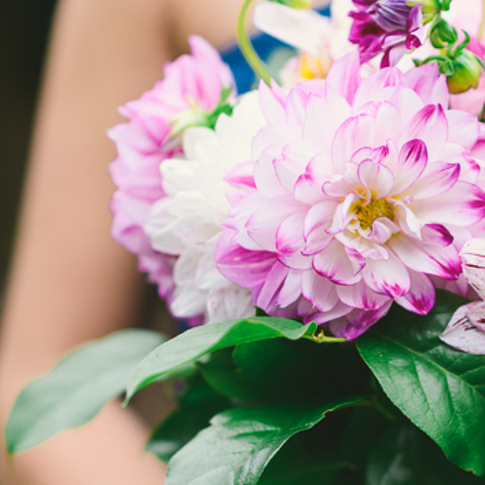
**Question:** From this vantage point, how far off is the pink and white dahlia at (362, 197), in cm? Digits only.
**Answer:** 67.4

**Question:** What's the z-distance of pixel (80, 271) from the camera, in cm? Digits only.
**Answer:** 98.8

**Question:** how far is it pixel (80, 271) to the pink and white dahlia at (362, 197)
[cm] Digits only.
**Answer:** 35.8

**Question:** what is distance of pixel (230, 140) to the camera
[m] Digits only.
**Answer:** 0.715

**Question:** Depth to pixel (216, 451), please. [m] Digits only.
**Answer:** 0.684

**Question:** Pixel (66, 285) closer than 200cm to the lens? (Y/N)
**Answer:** Y

